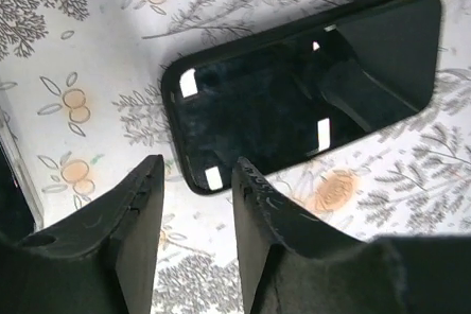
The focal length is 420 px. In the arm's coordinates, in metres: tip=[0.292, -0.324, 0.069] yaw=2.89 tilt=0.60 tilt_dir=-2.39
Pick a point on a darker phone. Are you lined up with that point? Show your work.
Darker phone: pixel (279, 97)
Spot straight below the gripper: (158, 112)
Error right in the image ~ 0.058 m
Error up in the image ~ 0.006 m
Image right, in the arm's axes = (cos(yaw), sin(yaw)) = (cos(2.89), sin(2.89)) = (-0.969, 0.249)
Image up, in the arm's axes = (-sin(yaw), cos(yaw)) = (-0.249, -0.969)
Move = error right * image right + error up * image up = 0.058 * (-0.969, 0.249) + 0.006 * (-0.249, -0.969) = (-0.058, 0.009) m
New position = tip + move = (0.292, -0.324) + (-0.058, 0.009) = (0.234, -0.315) m
Distance to move = sqrt((-0.058)**2 + 0.009**2) = 0.059 m
Lined up (within 0.02 m)? 0.059 >= 0.02, so no
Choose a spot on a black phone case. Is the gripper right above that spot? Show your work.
Black phone case: pixel (414, 79)
Spot straight below the gripper: (158, 112)
Error right in the image ~ 0.141 m
Error up in the image ~ 0.008 m
Image right, in the arm's axes = (cos(yaw), sin(yaw)) = (cos(2.89), sin(2.89)) = (-0.969, 0.249)
Image up, in the arm's axes = (-sin(yaw), cos(yaw)) = (-0.249, -0.969)
Move = error right * image right + error up * image up = 0.141 * (-0.969, 0.249) + 0.008 * (-0.249, -0.969) = (-0.139, 0.027) m
New position = tip + move = (0.292, -0.324) + (-0.139, 0.027) = (0.153, -0.297) m
Distance to move = sqrt((-0.139)**2 + 0.027**2) = 0.142 m
Lined up (within 0.02 m)? 0.142 >= 0.02, so no
